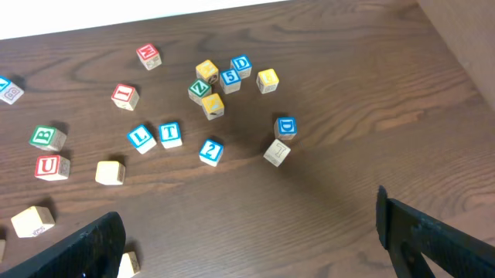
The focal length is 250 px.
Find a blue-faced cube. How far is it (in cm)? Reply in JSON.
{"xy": [141, 139], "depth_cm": 39.1}
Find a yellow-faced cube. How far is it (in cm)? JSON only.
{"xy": [267, 80], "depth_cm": 45.4}
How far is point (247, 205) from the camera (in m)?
0.402
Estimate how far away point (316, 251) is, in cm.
38.8
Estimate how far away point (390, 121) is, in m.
0.489
